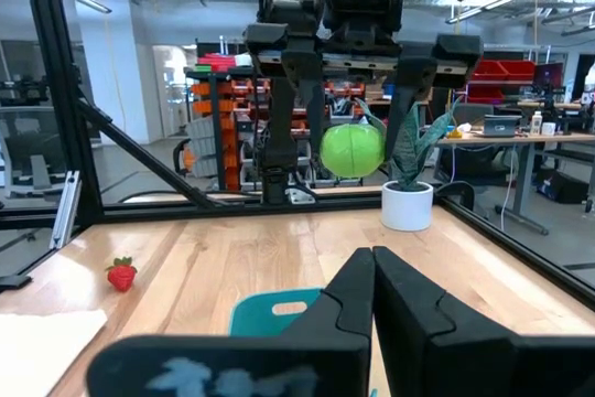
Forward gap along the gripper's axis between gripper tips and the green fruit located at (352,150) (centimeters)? 17.6 centimeters
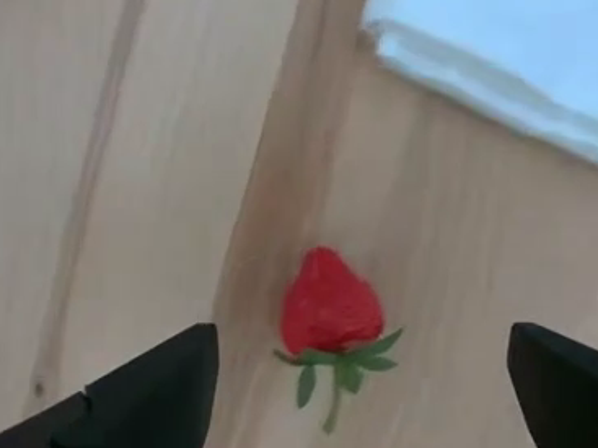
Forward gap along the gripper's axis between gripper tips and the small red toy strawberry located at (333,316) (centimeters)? 3.9 centimeters
